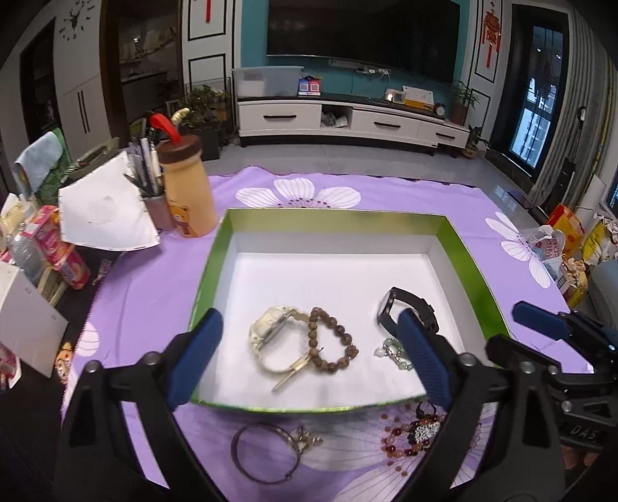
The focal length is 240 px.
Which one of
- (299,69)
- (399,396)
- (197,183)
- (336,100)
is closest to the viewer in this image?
(399,396)

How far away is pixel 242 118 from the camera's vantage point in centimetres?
149.5

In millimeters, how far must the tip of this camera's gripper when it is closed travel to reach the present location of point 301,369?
110

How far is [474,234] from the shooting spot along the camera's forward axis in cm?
37.1

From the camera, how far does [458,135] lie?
1.72 meters

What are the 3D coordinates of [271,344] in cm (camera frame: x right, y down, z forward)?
(-3.7, 9.9, 22.0)

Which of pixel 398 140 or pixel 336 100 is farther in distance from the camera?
pixel 398 140

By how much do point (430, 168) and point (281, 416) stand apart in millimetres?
1977

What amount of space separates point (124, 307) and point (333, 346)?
0.846 ft

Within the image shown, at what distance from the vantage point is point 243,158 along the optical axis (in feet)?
5.07

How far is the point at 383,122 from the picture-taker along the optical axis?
162.5cm

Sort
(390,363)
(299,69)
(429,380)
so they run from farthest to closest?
(299,69)
(390,363)
(429,380)

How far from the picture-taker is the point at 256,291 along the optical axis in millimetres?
265

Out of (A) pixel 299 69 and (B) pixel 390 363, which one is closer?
(B) pixel 390 363

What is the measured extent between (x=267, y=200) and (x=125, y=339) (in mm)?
310

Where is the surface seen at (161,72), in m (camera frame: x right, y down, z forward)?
(-2.185, -2.547, 2.288)

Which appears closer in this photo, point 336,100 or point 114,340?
point 114,340

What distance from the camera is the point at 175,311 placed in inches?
9.28

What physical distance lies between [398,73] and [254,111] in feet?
4.23

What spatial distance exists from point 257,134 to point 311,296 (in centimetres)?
165.1

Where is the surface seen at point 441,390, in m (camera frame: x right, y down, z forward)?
(0.046, 0.051, 0.062)

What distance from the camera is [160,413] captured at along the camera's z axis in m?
0.04

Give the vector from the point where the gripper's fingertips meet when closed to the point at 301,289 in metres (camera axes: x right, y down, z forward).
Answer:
(-0.009, 0.017, 0.141)

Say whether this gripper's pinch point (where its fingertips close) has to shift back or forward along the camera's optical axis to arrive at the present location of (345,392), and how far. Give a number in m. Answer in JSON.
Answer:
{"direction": "forward", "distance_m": 0.056}

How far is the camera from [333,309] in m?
0.25

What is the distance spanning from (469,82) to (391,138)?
120.6cm

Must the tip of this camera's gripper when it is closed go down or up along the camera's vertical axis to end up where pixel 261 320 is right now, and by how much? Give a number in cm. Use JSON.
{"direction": "down", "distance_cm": 3.1}
